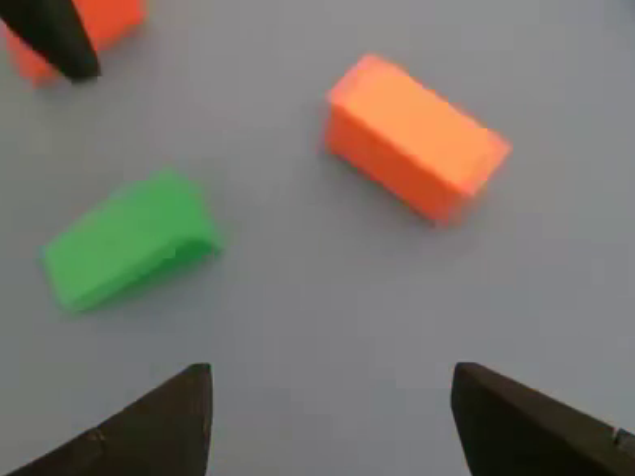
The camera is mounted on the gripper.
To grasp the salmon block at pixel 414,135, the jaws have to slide right.
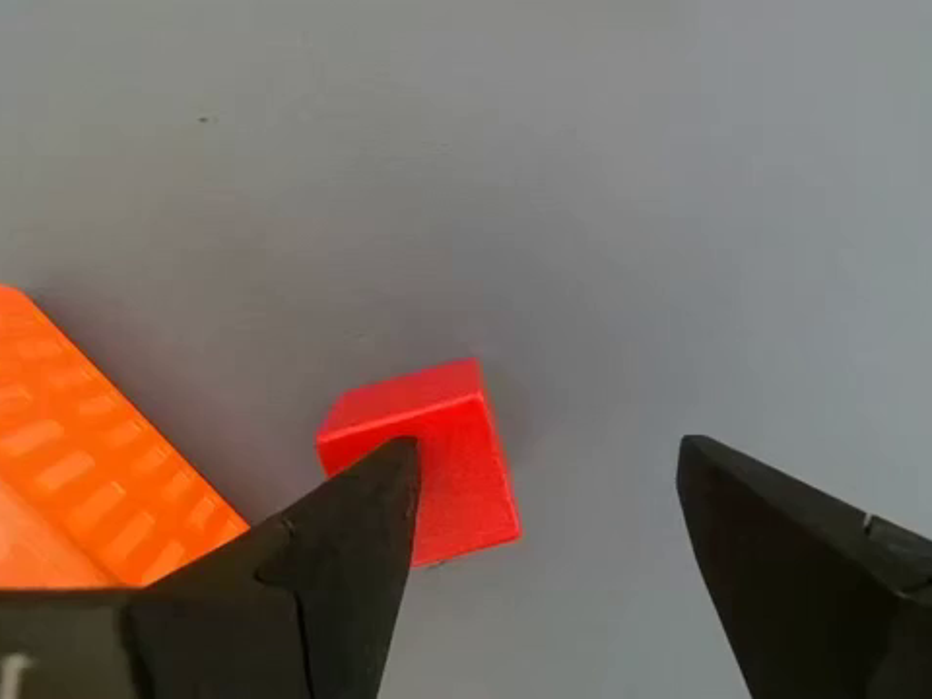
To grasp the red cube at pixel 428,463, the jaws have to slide left.
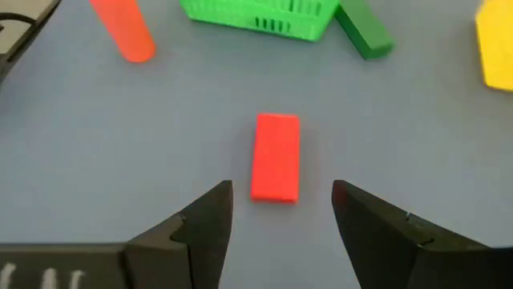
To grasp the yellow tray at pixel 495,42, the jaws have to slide right.
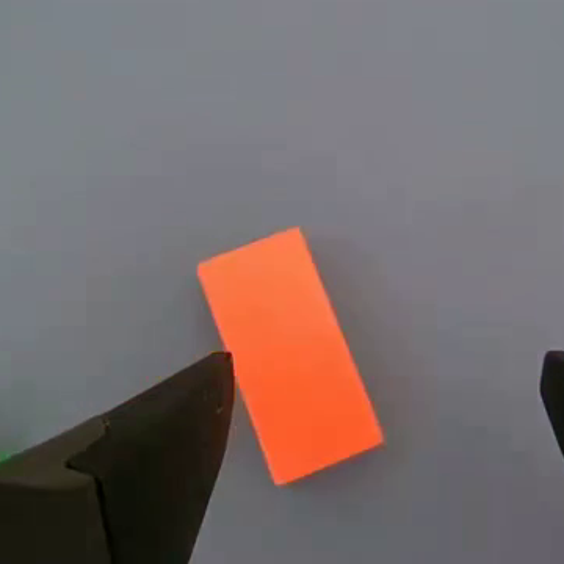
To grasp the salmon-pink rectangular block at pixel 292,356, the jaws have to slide left.
